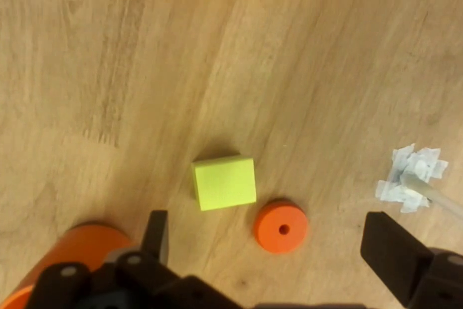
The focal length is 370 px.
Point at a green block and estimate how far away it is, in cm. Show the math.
Pixel: (223, 175)
Opposite edges: (195, 186), (254, 178)
Size in the image = sqrt((254 - 195)^2 + (186 - 178)^2) = 60 px
Physical size ≈ 3.5 cm
Distance from the camera = focal length * physical size / size in the image = 370 * 3.5 / 60 = 21.6 cm
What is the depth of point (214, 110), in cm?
22.7
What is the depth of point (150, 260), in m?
0.115
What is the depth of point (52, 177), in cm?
22.9
